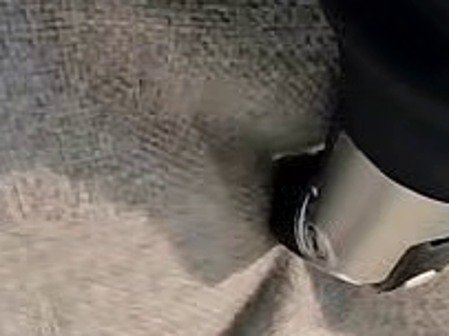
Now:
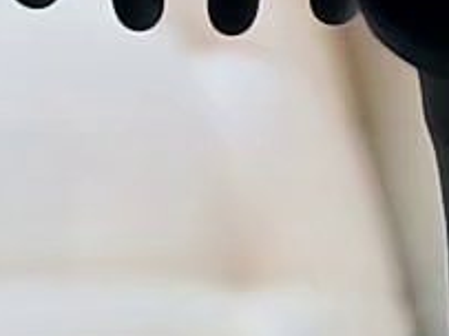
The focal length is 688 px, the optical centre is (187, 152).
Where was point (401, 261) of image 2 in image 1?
out of view
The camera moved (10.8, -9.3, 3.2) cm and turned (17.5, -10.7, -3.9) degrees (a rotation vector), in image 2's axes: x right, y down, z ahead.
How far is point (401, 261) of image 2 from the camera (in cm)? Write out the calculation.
In image 1: out of view, so can't triangulate
Depth by eye ~ 67.8 cm
